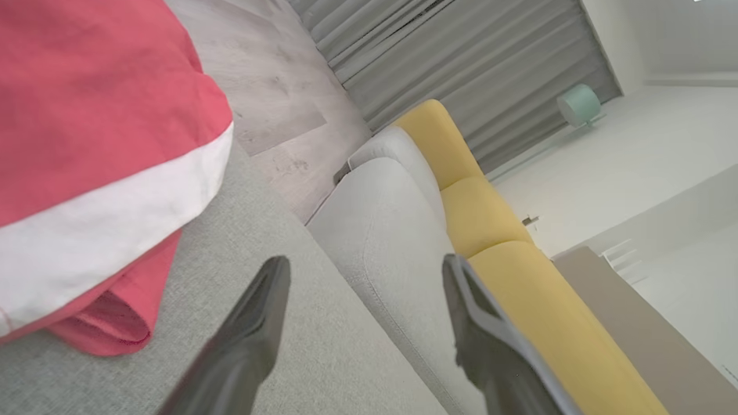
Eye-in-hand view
### How far into the scene is the surface at (x=59, y=150), counting from the camera?
15.2 cm

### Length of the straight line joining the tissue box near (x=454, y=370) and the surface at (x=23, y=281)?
No tissue box in view, so I can't say.

